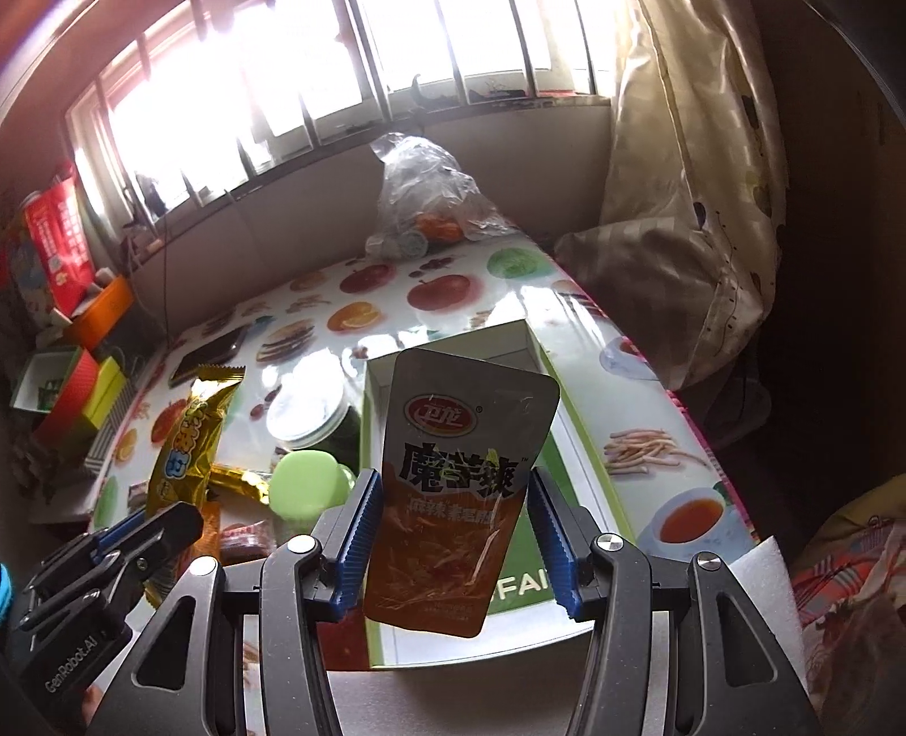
**Question:** Tell me if the orange-and-grey snack pouch at pixel (467, 425) is wider than 3 cm.
A. Yes
B. No
**Answer:** A

**Question:** Guess how far the orange-and-grey snack pouch at pixel (467, 425) is from the lens.
A. 11 cm
B. 7 cm
**Answer:** A

